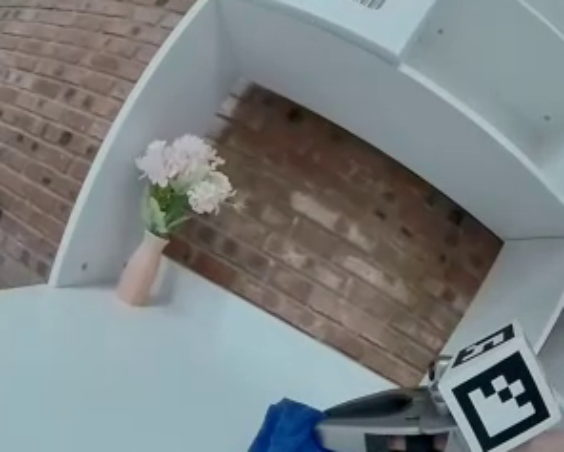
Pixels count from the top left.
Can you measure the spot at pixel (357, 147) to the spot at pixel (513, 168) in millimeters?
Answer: 360
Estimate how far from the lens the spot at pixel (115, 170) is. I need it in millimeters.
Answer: 421
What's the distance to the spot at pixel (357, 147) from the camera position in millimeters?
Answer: 693
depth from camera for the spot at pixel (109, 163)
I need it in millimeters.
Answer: 404
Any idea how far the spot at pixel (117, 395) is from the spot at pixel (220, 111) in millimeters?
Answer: 654
